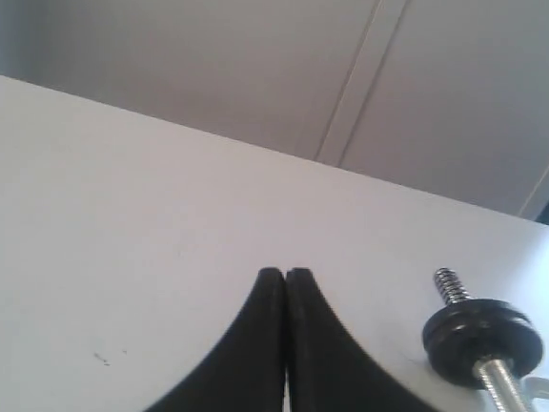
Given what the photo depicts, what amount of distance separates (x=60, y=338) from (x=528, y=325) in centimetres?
35.1

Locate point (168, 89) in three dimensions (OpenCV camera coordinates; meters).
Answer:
(-0.233, -0.256, 1.018)

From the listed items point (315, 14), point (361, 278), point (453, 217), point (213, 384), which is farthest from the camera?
point (315, 14)

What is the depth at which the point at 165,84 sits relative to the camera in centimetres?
101.3

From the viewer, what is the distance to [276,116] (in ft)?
3.442

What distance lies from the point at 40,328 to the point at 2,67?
2.833 feet

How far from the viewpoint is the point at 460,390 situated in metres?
0.423

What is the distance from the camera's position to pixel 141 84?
1.013 metres

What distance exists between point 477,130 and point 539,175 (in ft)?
0.684

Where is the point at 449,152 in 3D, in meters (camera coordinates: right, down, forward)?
(0.414, -0.128, 1.107)

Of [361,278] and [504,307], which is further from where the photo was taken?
[361,278]

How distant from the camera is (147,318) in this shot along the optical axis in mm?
383

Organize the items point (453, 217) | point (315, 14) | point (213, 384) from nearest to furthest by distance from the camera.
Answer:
point (213, 384) < point (453, 217) < point (315, 14)

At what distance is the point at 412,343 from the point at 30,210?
1.272 ft

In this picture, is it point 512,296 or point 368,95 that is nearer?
point 512,296

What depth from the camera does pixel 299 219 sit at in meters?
0.612

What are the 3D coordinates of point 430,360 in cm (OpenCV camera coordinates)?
(13.3, 13.2, 41.3)

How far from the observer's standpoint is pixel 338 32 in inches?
37.79

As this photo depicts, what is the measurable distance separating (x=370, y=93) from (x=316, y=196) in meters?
0.439

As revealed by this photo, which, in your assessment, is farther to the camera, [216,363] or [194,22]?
[194,22]

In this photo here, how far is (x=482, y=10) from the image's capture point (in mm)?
950

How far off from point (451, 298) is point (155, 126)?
50.5 cm

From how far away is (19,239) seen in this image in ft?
1.361
